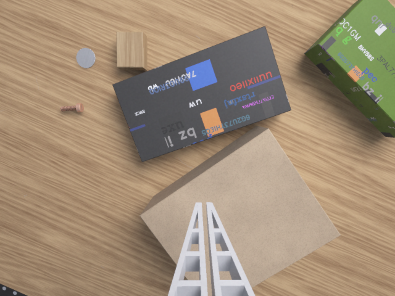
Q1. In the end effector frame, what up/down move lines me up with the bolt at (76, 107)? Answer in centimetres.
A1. 2.2 cm up

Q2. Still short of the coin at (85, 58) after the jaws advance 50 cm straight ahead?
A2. no

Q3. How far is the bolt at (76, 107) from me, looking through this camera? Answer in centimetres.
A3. 30.5 cm

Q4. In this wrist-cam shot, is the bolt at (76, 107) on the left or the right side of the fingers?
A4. left

